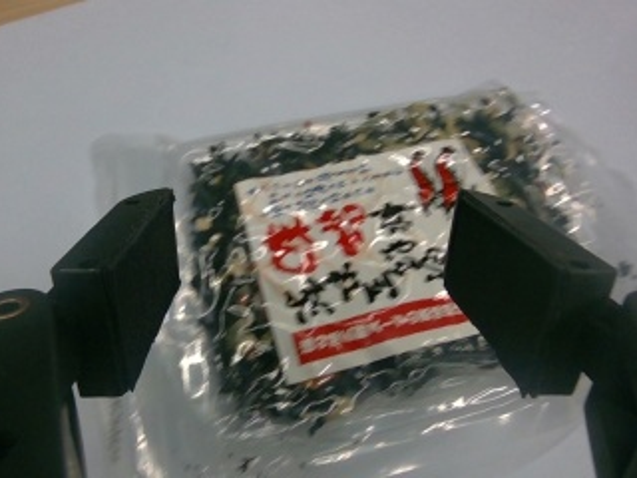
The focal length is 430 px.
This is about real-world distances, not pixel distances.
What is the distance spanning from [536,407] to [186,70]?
0.874ft

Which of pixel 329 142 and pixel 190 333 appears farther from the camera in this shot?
pixel 329 142

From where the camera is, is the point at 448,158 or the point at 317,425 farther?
the point at 448,158

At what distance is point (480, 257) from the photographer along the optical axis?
0.325ft

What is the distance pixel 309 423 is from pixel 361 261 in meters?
0.070

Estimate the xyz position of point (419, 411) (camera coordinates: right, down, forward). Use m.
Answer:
(0.038, 0.066, 0.169)

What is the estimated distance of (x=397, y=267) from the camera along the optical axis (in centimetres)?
19.1

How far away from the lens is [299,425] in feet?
0.530

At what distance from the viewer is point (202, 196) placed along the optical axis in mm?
210

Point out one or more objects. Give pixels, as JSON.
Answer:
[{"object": "clear seaweed packet", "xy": [343, 289]}]

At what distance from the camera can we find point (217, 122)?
253mm

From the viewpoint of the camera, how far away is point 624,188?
0.256 meters

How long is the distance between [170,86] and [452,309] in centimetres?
21.1

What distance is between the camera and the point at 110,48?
0.911 feet

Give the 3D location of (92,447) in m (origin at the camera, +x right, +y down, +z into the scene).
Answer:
(-0.088, 0.081, 0.161)

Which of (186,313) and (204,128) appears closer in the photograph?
(186,313)

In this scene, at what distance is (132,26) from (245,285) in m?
0.222

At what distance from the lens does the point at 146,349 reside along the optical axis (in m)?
0.086
